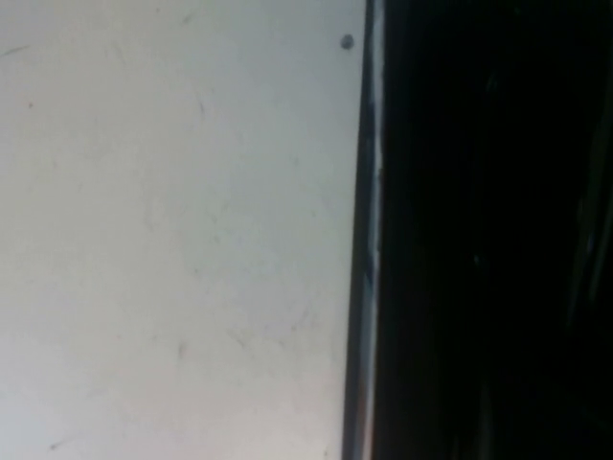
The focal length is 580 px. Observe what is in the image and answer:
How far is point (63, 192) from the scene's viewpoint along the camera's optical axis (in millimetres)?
167

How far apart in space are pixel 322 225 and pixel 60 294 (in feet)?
0.260

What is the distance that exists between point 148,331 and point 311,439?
0.057 metres

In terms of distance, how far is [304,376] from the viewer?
169 millimetres

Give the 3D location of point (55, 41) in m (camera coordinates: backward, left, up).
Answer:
(-0.161, 0.069, 0.055)

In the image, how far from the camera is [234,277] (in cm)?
16.7

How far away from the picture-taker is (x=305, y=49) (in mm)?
157

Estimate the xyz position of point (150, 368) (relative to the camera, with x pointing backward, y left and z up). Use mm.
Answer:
(-172, 45, -37)

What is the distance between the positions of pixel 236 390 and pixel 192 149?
0.071 m

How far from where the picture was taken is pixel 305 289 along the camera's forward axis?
16.6 cm

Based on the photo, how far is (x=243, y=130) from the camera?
161 mm

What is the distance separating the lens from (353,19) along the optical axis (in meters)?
0.155

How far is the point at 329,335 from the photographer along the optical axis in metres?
0.167

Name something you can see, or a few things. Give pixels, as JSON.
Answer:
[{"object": "case", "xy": [479, 231]}]
